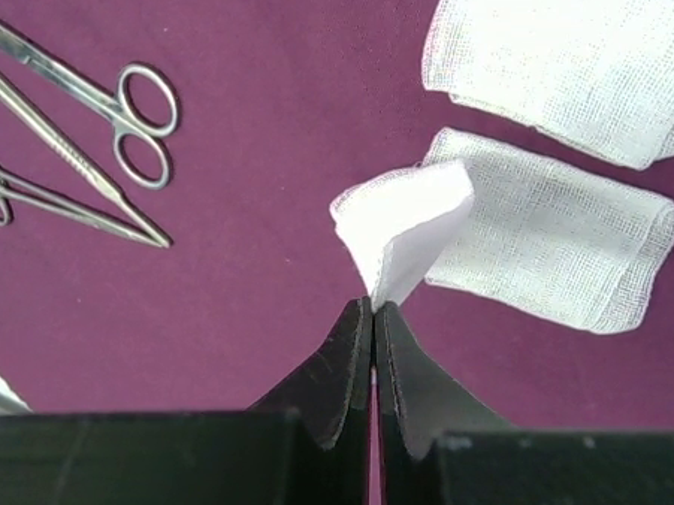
how about the surface at (608, 218), is it farther than 9 centimetres from the camera
Yes
how far away is the surface at (608, 218) from the surface at (541, 42)
Answer in a sentence.
It's about 5.0 centimetres.
closer one? the surface at (147, 56) / the surface at (552, 481)
Answer in a sentence.
The surface at (552, 481) is closer to the camera.
What's the camera depth reading for the surface at (65, 39)? Tell me briefly.
Close to 22.3 centimetres.
What distance is the surface at (493, 341) from the camera at? Tell me briefly.
Looks like 19.6 centimetres.
How far from the camera would you say the surface at (96, 191) is? Tell me briefly.
Depth: 26.2 centimetres.
